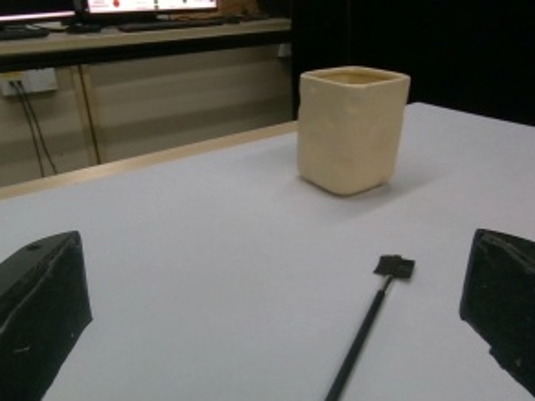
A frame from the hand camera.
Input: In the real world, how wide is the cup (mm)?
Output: Approximately 99mm
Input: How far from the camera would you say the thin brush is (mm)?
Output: Approximately 228mm
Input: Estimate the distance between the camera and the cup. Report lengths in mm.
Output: Approximately 356mm
